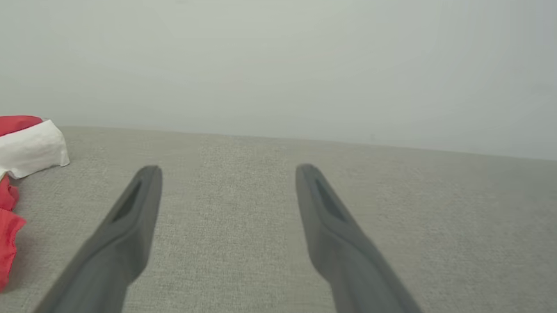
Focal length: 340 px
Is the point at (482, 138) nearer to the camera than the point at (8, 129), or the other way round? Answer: The point at (8, 129)
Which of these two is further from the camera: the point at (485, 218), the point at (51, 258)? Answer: The point at (485, 218)
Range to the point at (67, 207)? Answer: 0.30 m
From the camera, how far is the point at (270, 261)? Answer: 0.27 m
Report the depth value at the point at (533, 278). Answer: 0.29 m
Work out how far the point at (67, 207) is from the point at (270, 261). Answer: 0.19 m
